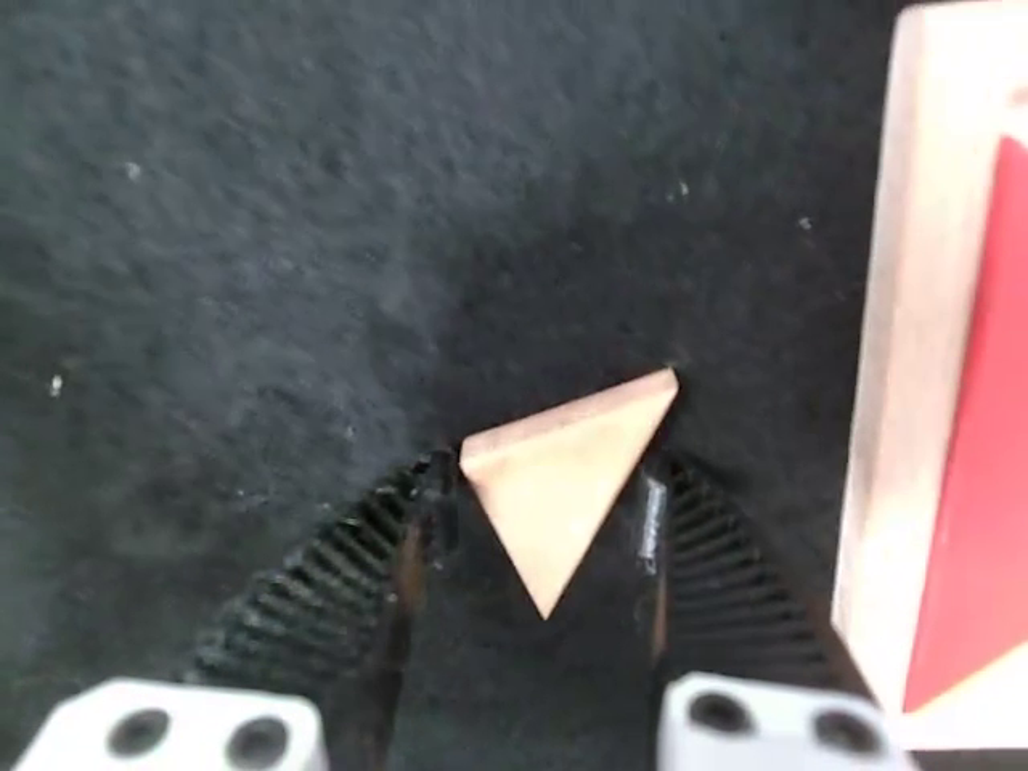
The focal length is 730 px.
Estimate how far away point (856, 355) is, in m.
0.113
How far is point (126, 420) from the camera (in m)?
0.130
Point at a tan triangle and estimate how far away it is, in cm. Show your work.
Pixel: (548, 473)
Endpoints: (495, 429), (615, 498)
Span in the image = sqrt((615 - 495)**2 + (498 - 429)**2) = 138 px
Physical span ~ 2.3 cm
Distance from the camera = focal length * physical span / span in the image = 730 * 2.3 / 138 = 12.2 cm
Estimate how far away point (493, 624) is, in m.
0.142
